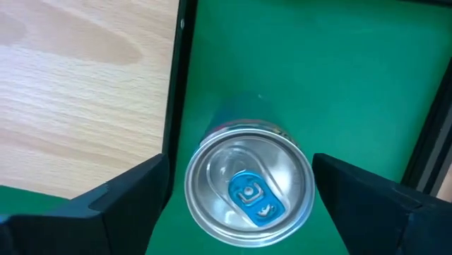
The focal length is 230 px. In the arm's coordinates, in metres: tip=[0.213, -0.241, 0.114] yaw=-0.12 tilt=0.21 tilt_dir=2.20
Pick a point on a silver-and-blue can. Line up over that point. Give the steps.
Silver-and-blue can: pixel (250, 184)
Where the gripper would land: (246, 166)
Gap right in the image ≈ 0.003 m
Gap up in the image ≈ 0.001 m
Image right, in the arm's axes = (cos(yaw), sin(yaw)) = (cos(-0.12), sin(-0.12)) = (0.993, -0.120)
Image up, in the arm's axes = (-sin(yaw), cos(yaw)) = (0.120, 0.993)
Move = gap right · image right + gap up · image up = 0.003 · (0.993, -0.120) + 0.001 · (0.120, 0.993) = (0.003, 0.001) m
New position = tip + move = (0.213, -0.241) + (0.003, 0.001) = (0.216, -0.240) m
Length of the move = √(0.003² + 0.001²) = 0.003 m
Lined up before moving (within 0.02 m)? 0.003 < 0.02, so yes
